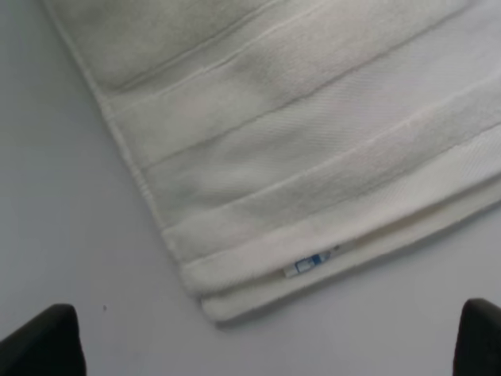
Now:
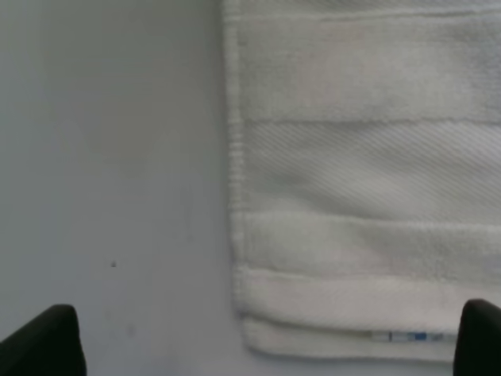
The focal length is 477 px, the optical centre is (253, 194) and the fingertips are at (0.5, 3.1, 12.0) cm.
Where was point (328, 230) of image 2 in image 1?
[223, 215]
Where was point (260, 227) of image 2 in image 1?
[181, 232]
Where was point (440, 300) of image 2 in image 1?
[314, 229]
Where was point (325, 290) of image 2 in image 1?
[237, 255]
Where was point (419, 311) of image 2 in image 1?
[304, 242]
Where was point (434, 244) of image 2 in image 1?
[291, 193]
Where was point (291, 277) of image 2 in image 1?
[214, 256]
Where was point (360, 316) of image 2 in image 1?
[269, 262]
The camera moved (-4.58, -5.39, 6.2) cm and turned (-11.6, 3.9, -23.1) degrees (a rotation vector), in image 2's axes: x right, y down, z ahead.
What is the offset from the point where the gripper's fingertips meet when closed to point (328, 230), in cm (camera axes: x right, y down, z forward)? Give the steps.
In image 1: (223, 215)
Lens distortion: small
With the camera's turn undone = (223, 215) rotated by (11.6, -3.9, 23.1) degrees = (204, 100)
Shift in y = 100 - 230 = -130 px
Pixels from centre = 100 - 194 = -94 px
Depth = (focal length * move down - pixels from centre * move ahead) / shift = (477 * (-5.39) - (-94) * 6.2) / (-130) = (-2571.03 - (-582.8)) / (-130) = -1988.23 / (-130) = 15.3 cm
Right of the camera = (x - centre x) * depth / focal length = (328 - 253) * 15.3 / 477 = 2.4 cm
Down from the camera = (y - centre y) * depth / focal length = (230 - 194) * 15.3 / 477 = 1.2 cm
From the fingertips = (right, down, depth) - fingertips = (2.4, 1.2, 15.3) - (0.5, 3.1, 12.0) = (1.9, -1.9, 3.3) cm
Between the fingers? no
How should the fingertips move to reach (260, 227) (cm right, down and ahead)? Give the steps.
In image 1: (181, 232)
Lens distortion: small
With the camera's turn undone = (181, 232) rotated by (11.6, -3.9, 23.1) degrees = (157, 99)
Shift in y = 99 - 227 = -128 px
Pixels from centre = 99 - 194 = -95 px
Depth = (focal length * move down - pixels from centre * move ahead) / shift = (477 * (-5.39) - (-95) * 6.2) / (-128) = (-2571.03 - (-589)) / (-128) = -1982.03 / (-128) = 15.5 cm
Right of the camera = (x - centre x) * depth / focal length = (260 - 253) * 15.5 / 477 = 0.2 cm
Down from the camera = (y - centre y) * depth / focal length = (227 - 194) * 15.5 / 477 = 1.1 cm
From the fingertips = (right, down, depth) - fingertips = (0.2, 1.1, 15.5) - (0.5, 3.1, 12.0) = (-0.3, -2.0, 3.5) cm
Between the fingers? no
